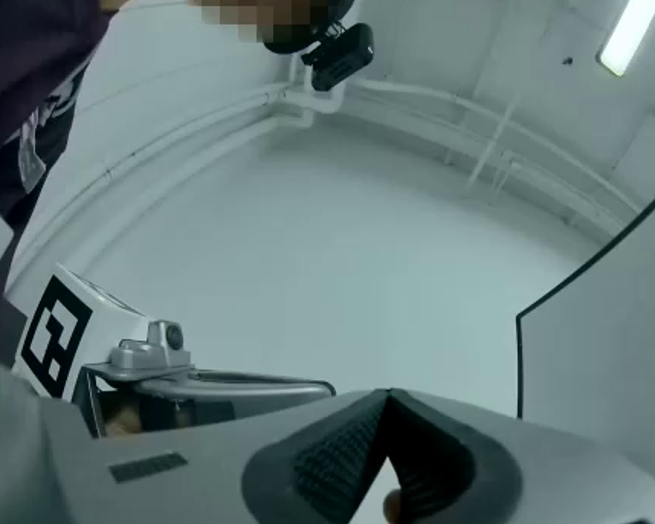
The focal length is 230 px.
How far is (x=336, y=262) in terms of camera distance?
111.0 centimetres

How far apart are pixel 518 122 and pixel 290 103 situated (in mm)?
1874

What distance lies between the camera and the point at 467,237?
1.292 m

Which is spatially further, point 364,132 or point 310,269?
point 364,132

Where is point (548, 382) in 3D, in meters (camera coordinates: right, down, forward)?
(0.488, 0.280, 0.329)

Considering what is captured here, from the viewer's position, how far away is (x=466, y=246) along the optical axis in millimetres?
1235

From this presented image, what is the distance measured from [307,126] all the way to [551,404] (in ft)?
6.512

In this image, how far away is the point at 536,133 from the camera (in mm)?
1272

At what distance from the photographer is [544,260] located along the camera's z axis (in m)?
1.215

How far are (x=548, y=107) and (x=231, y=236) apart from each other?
255.8 cm

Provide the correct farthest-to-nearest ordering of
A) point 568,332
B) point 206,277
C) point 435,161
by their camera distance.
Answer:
point 435,161, point 206,277, point 568,332

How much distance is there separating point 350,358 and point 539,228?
1980mm

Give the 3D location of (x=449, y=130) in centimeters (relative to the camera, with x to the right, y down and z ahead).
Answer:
(93.6, -109.7, 156.1)

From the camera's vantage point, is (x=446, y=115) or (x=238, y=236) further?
(x=446, y=115)

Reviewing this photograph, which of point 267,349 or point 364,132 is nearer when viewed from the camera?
point 267,349

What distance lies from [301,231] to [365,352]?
696 millimetres

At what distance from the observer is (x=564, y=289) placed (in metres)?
0.391

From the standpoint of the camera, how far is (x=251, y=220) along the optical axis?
1257mm

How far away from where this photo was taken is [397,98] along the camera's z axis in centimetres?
178.5

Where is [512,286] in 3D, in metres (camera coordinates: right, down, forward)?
(1.063, 0.137, 1.058)

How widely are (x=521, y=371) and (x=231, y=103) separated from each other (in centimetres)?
172.1

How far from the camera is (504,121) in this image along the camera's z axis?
1091 mm

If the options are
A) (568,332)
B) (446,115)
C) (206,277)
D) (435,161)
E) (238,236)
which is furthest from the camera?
(435,161)
